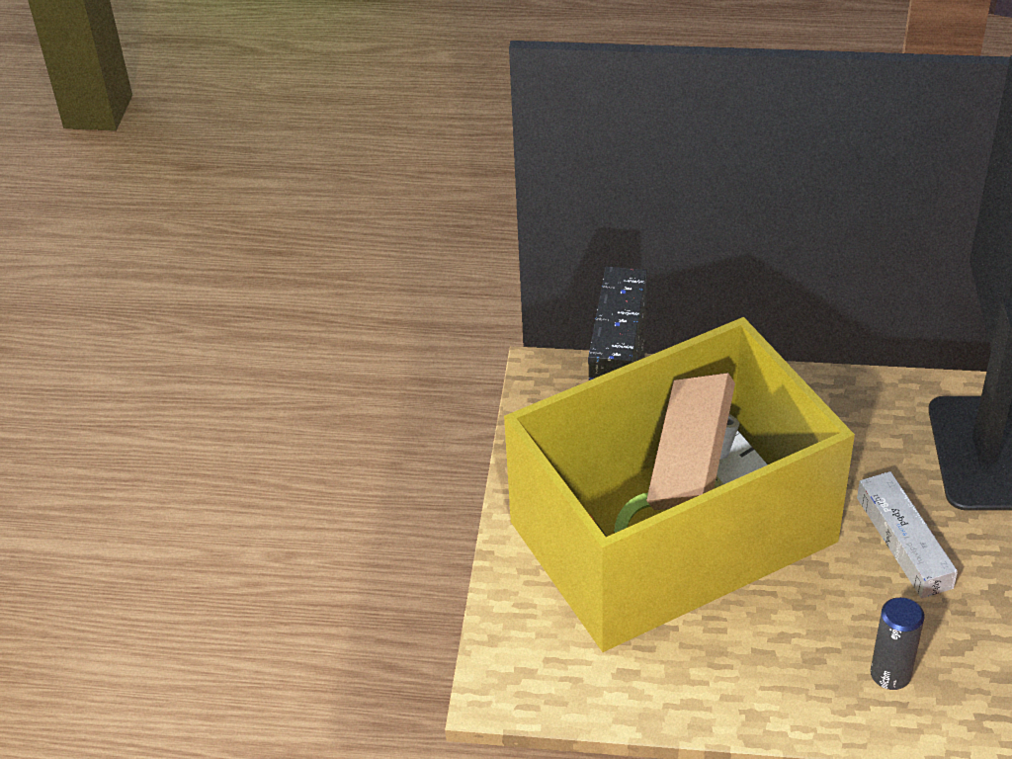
Point (749,444) from point (925,537), distance, in feet? Round it.

Roughly 1 ft

Range to the can at (896,642), in feet? Round it.

Roughly 7 ft

Give an estimate of the distance between point (912,556) and the box at (691,440). Give it in feet. Round it.

Roughly 1 ft

What is the distance between the camera and the box at (691,440), in feet? Round it.

Roughly 7 ft

Which sits further from the lens, point (865,351) or point (749,444)?

Point (865,351)

